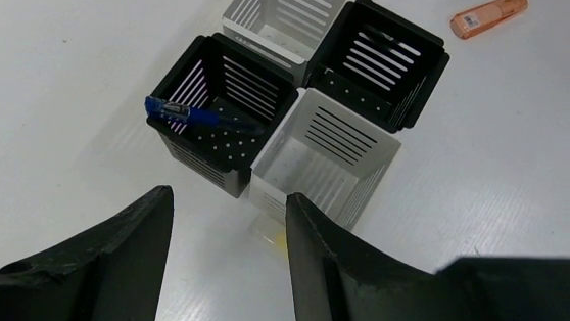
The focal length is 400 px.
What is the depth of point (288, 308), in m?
0.340
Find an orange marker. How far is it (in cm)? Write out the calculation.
Location: (475, 20)
Edge pixels: (452, 30), (526, 0)
Size in pixels = √((526 - 452)² + (30 - 0)²) = 80 px
True size ≈ 8.6 cm
Depth = focal length · true size / size in pixels = 400 · 8.6 / 80 = 43.0 cm
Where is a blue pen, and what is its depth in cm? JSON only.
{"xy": [159, 109], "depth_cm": 27.2}
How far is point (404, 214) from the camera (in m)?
0.363
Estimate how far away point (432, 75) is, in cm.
28.5
